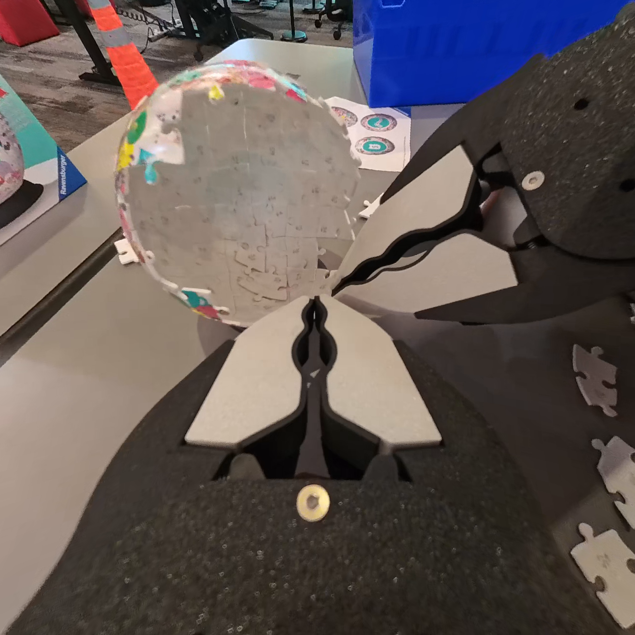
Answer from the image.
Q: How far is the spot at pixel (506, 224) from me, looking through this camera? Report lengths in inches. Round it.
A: 5 inches
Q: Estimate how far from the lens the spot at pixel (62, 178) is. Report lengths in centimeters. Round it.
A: 27 centimeters
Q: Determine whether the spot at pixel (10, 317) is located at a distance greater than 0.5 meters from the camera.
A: no
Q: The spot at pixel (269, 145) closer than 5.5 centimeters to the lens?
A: no
